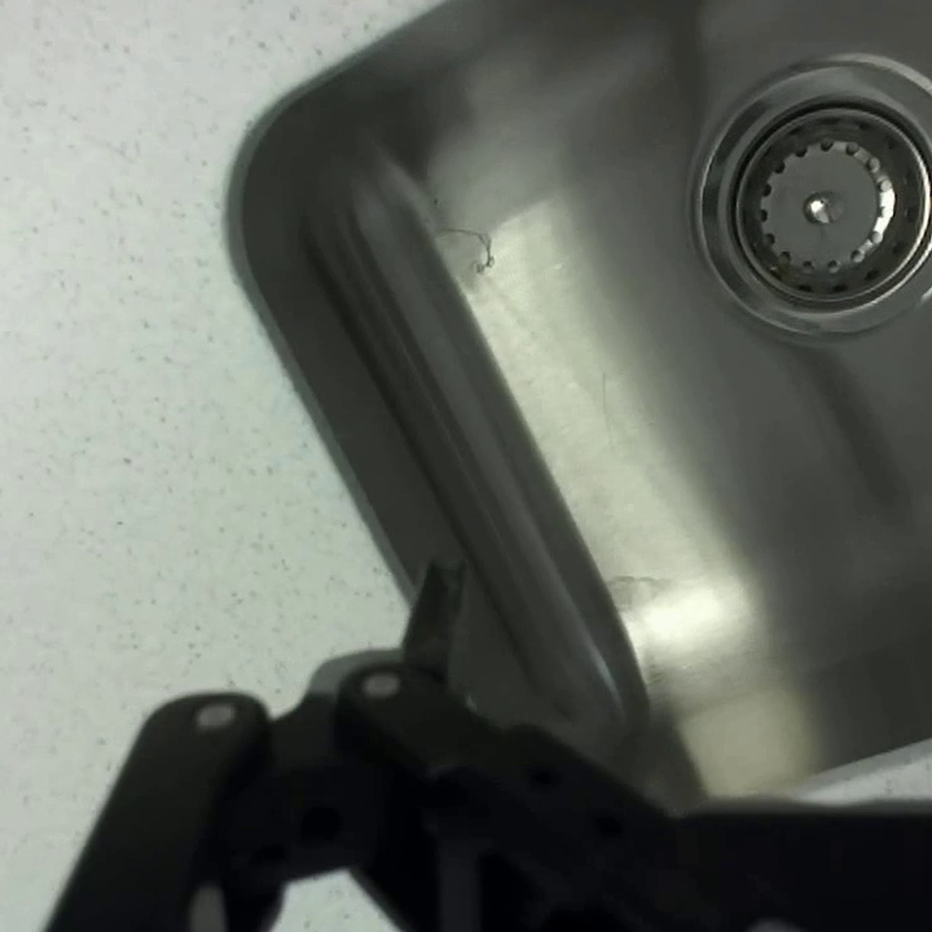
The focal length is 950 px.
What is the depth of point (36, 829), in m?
0.361
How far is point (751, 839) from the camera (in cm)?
9.1
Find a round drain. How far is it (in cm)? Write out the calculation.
Pixel: (832, 228)
Opposite edges: (782, 77), (893, 316)
Span in pixels = √((893 - 782)² + (316 - 77)²) = 264 px
Physical span ≈ 11.4 cm
Depth = focal length × physical span / span in pixels = 950 × 11.4 / 264 = 41.0 cm
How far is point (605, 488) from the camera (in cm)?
44.8
